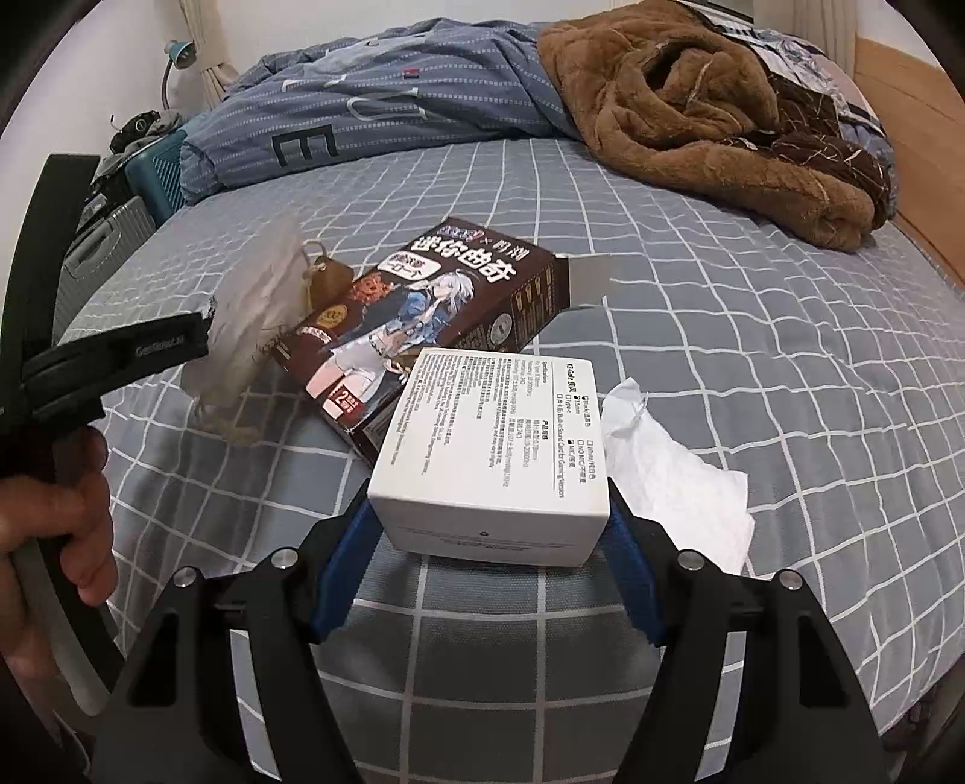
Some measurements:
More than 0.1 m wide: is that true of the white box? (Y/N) N
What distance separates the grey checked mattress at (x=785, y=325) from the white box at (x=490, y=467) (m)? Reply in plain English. The real-world distance between the grey checked mattress at (x=785, y=325) and the white box at (x=490, y=467) is approximately 0.279 m.
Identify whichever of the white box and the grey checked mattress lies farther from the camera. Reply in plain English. Comparing how far the white box and the grey checked mattress are from the camera, the farther is the grey checked mattress.
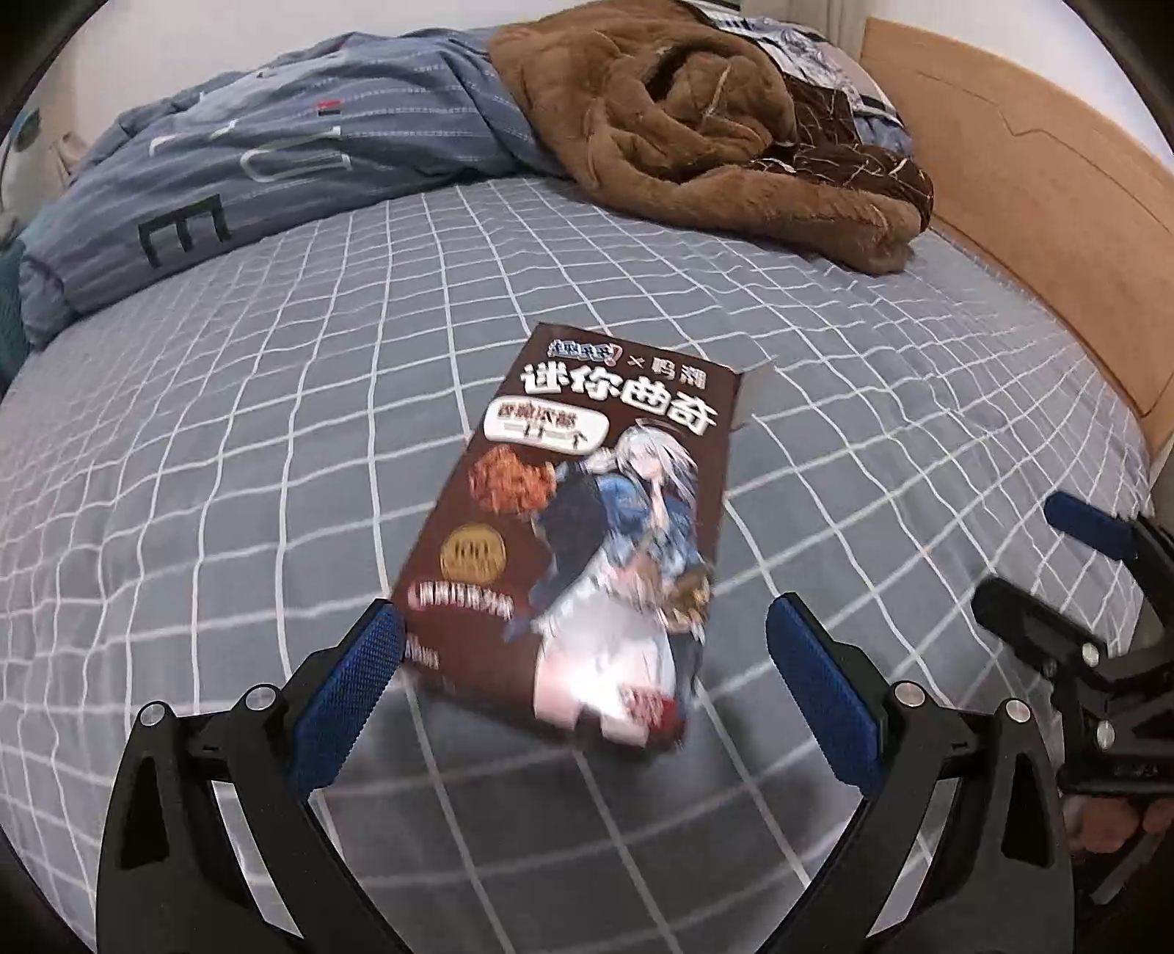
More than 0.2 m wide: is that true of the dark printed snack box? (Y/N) N
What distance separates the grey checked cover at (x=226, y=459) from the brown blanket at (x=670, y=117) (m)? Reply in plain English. The real-world distance between the grey checked cover at (x=226, y=459) and the brown blanket at (x=670, y=117) is approximately 0.578 m.
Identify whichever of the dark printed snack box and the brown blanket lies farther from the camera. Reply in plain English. Comparing how far the dark printed snack box and the brown blanket are from the camera, the farther is the brown blanket.
